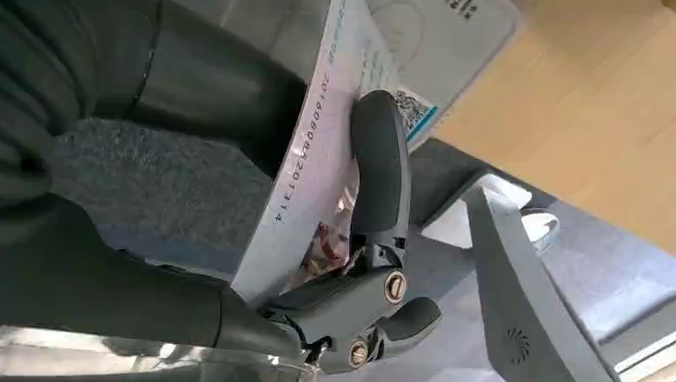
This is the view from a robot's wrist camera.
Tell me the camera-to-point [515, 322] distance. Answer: About 117.0cm.
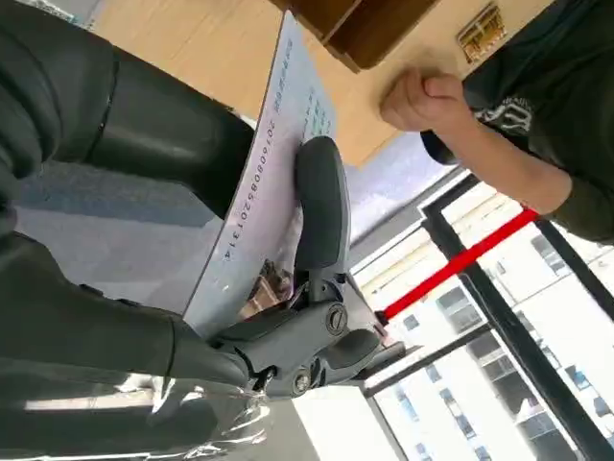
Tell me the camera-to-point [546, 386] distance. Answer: About 275.0cm.
